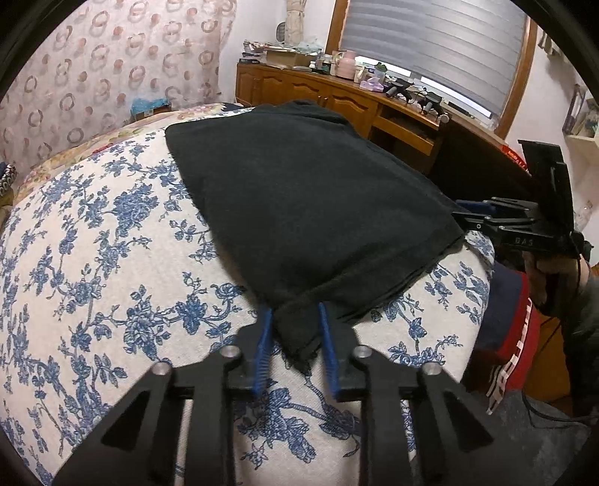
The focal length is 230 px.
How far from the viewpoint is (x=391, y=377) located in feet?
0.203

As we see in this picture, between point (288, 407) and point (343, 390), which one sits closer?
point (343, 390)

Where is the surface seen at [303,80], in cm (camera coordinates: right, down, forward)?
(4.2, -115.7, 128.0)

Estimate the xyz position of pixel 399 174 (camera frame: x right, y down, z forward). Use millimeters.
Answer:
(111, -81, 226)

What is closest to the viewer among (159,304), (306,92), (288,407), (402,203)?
(288,407)

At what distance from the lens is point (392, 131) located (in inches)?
42.10

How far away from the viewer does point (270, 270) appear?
0.433 ft

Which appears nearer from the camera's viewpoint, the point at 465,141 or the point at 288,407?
the point at 288,407

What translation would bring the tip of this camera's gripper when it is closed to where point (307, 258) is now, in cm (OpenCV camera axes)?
(0.6, -2.9, 0.4)

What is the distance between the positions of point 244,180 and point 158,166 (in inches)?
5.19

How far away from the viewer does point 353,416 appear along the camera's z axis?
0.323ft

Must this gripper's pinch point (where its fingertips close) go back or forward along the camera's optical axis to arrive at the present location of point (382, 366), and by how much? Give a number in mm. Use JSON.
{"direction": "back", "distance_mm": 63}

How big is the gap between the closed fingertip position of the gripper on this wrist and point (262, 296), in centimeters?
2.1

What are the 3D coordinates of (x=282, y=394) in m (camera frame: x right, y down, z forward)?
(-0.008, 0.077, 0.103)

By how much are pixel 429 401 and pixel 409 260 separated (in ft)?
0.413

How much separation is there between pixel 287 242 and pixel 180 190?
0.130m

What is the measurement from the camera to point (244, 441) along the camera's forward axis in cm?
8.3

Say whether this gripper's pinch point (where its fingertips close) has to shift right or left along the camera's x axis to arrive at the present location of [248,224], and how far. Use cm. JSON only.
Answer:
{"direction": "left", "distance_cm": 3.3}

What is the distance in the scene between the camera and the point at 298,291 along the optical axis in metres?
0.129

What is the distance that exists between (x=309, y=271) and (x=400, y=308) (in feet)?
0.242

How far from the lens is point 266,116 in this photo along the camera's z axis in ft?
0.868

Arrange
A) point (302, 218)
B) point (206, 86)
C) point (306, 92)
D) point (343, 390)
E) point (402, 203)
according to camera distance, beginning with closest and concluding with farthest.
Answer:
1. point (343, 390)
2. point (302, 218)
3. point (402, 203)
4. point (306, 92)
5. point (206, 86)

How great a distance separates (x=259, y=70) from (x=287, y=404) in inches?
84.16

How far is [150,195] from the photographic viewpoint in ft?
0.607

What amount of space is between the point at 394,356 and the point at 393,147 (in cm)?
163.3

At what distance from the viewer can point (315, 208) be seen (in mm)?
163

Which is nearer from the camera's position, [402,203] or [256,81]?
[402,203]
